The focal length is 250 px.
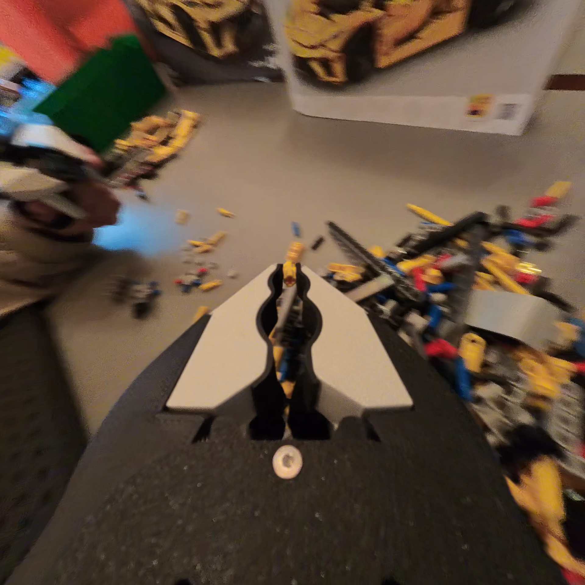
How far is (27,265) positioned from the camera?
31.2cm

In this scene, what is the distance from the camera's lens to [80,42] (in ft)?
1.920

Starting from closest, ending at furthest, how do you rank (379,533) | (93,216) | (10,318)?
(379,533) → (93,216) → (10,318)

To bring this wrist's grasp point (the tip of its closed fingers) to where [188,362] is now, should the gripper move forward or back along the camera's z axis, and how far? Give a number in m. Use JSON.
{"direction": "back", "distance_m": 0.077}

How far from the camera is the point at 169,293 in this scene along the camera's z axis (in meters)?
0.279

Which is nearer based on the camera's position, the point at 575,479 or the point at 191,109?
the point at 575,479

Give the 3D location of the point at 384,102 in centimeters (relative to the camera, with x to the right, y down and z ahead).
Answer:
(9.7, -20.1, 25.9)

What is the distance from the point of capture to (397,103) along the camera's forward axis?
0.829ft

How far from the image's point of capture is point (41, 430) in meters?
0.227

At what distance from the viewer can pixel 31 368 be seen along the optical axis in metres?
0.273

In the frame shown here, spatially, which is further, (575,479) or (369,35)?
(369,35)

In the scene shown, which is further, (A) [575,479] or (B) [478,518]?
(A) [575,479]

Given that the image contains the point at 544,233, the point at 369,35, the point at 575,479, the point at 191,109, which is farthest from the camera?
the point at 191,109

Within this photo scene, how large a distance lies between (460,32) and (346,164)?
122 millimetres

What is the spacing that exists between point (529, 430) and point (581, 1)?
25.2 centimetres

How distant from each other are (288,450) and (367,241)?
0.642ft

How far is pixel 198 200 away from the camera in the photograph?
1.120ft

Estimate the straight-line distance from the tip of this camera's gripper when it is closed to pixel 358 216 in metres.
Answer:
0.119

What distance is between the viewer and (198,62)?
47.8 centimetres

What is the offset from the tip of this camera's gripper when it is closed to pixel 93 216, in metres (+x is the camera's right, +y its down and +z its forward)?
(-0.232, -0.074, 0.135)

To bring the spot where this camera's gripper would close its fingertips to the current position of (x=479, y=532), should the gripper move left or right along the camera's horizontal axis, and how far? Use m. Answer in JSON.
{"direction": "right", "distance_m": 0.032}

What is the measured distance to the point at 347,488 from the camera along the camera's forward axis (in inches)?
1.80

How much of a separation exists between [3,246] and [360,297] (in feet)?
1.370

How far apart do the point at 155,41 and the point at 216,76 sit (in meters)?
0.147

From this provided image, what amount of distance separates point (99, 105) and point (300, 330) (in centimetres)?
66.1

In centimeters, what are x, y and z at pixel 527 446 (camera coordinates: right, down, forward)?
(9.9, 6.5, 10.4)

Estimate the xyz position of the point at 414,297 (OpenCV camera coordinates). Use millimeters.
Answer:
(76, 3, 154)
